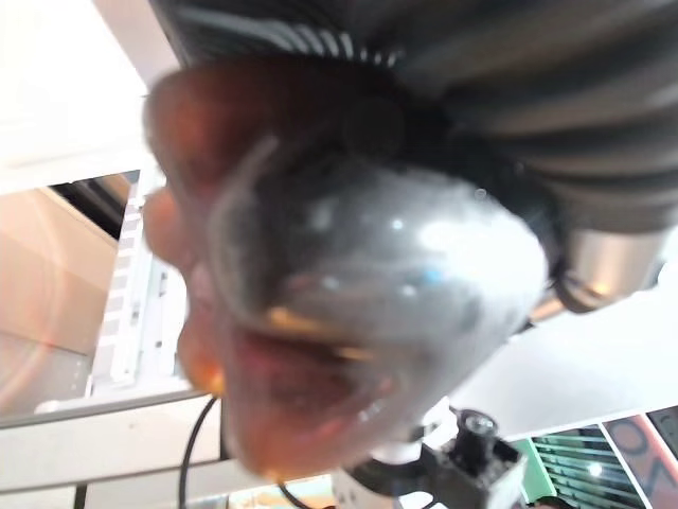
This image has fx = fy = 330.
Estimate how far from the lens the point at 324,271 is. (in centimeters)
8.4 centimeters
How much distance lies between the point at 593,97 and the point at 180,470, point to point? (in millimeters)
281 millimeters
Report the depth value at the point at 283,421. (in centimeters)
9.2 centimeters
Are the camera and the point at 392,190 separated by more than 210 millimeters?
no
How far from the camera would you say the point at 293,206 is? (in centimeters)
8.4 centimeters
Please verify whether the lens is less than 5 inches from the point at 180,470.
no
